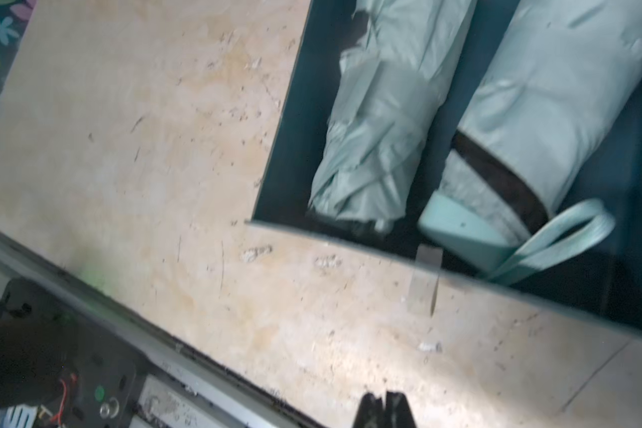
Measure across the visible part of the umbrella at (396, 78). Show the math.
Real size ≈ 6.2 cm
Edges: (340, 60), (446, 94)
Size in the image = √((446 − 340)² + (94 − 60)²) = 111 px
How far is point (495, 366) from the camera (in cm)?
18.4
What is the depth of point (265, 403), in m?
0.23
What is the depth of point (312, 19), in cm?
18.7
